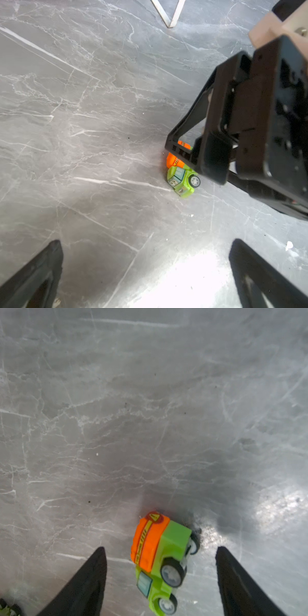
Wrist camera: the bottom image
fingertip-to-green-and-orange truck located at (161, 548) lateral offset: Right by 1mm.
